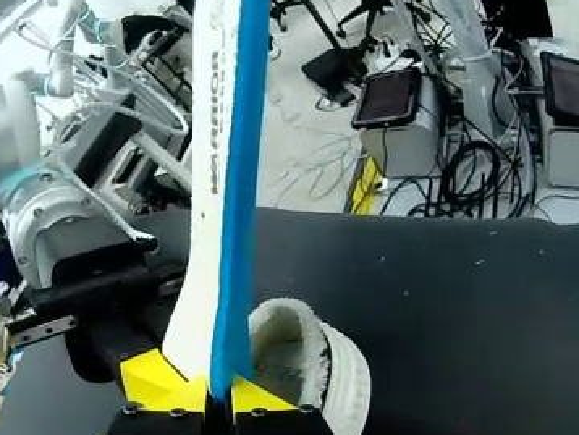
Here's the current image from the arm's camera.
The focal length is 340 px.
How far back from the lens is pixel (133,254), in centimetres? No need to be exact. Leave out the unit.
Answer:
21
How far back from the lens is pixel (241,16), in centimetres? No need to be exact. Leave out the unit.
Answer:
9
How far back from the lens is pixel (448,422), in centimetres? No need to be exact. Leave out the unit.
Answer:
13
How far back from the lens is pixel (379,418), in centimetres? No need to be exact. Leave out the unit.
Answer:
15
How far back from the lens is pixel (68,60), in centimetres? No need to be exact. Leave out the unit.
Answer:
102
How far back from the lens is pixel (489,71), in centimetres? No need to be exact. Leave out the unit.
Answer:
79
